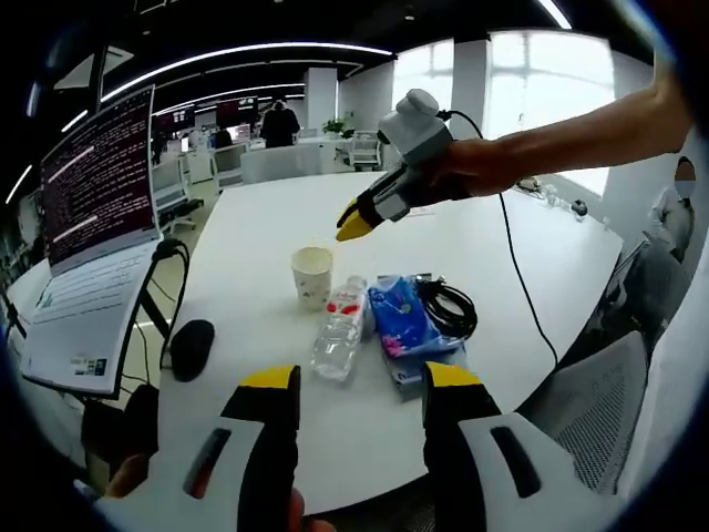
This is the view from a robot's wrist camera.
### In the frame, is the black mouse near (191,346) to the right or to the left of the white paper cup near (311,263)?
left

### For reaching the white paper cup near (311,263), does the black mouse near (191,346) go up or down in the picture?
up

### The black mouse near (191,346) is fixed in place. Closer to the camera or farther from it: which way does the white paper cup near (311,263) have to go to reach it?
closer

